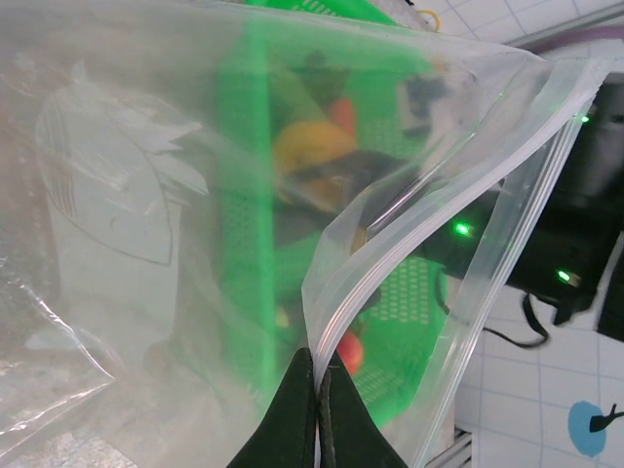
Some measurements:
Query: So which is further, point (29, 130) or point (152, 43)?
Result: Point (152, 43)
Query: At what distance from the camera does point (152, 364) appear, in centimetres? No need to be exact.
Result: Roughly 29 cm
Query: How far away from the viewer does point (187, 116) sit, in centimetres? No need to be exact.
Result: Roughly 33 cm
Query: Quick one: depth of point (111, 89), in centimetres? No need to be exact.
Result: Roughly 29 cm
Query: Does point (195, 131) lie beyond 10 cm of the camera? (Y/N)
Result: Y
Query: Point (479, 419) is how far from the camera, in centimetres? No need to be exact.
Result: Roughly 72 cm
